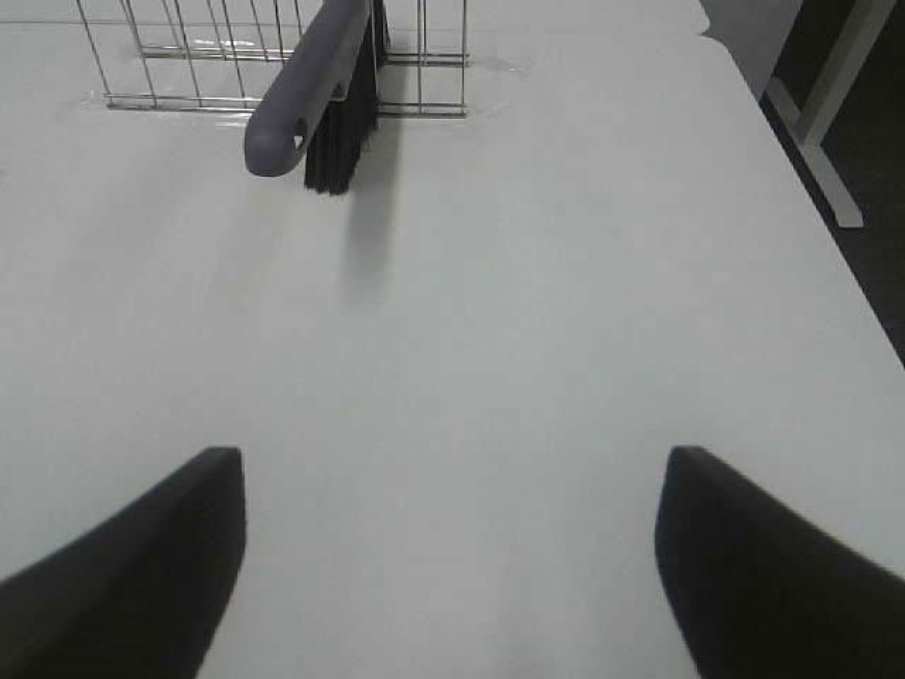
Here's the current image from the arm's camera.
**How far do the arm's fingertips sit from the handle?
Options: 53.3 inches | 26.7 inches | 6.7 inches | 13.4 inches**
13.4 inches

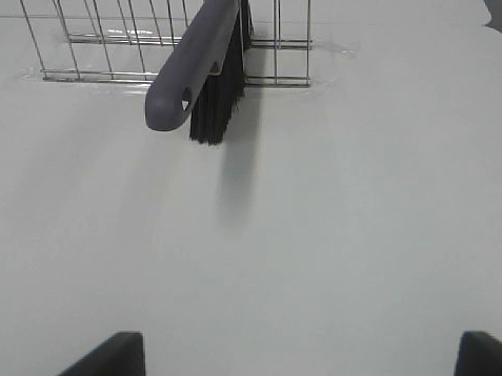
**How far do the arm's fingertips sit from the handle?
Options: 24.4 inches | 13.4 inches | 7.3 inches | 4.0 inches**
13.4 inches

